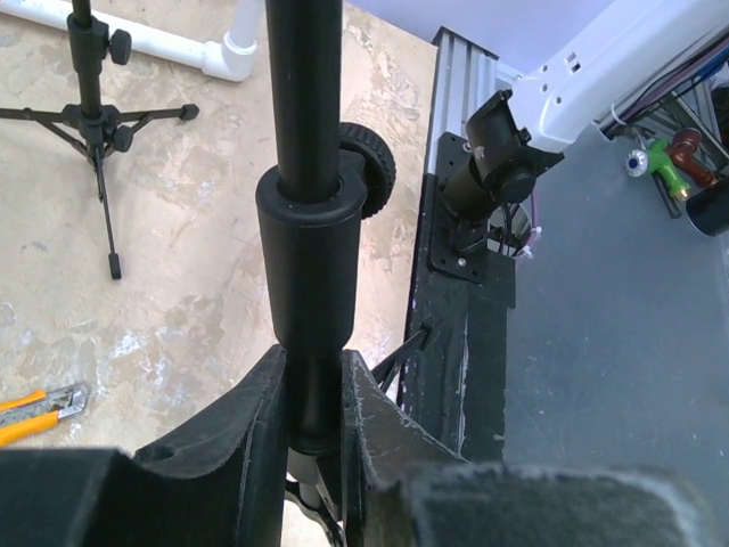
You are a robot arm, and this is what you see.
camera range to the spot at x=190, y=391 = 387 millimeters
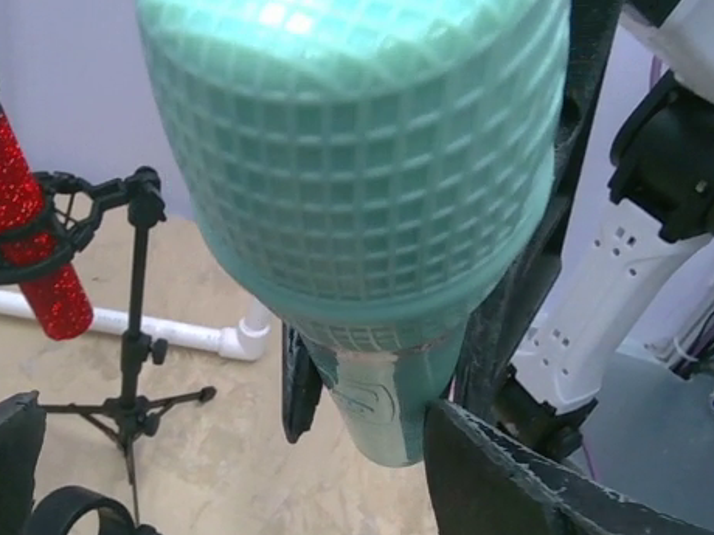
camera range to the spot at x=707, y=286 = 874 millimeters
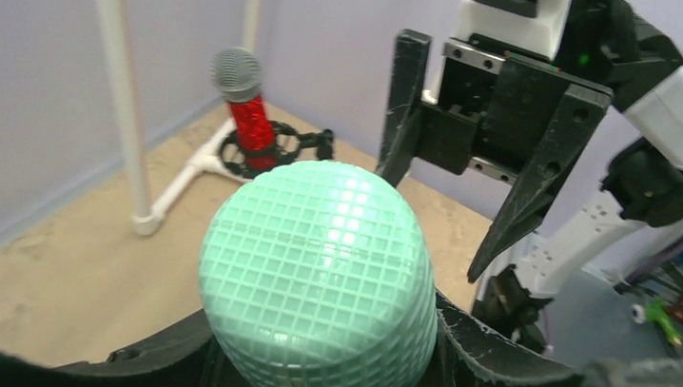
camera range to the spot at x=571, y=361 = 712 millimeters
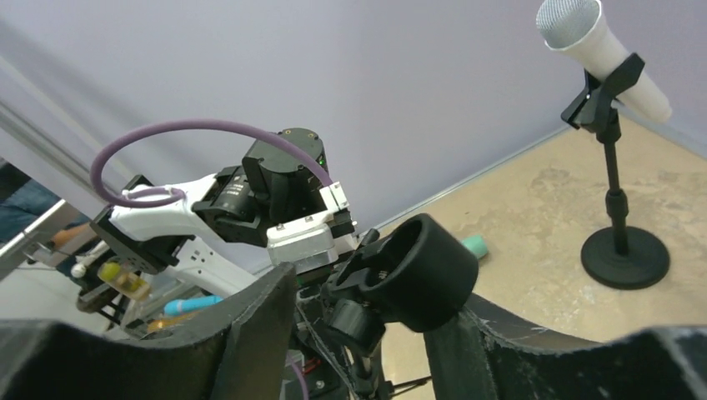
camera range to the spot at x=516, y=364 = 56 millimeters
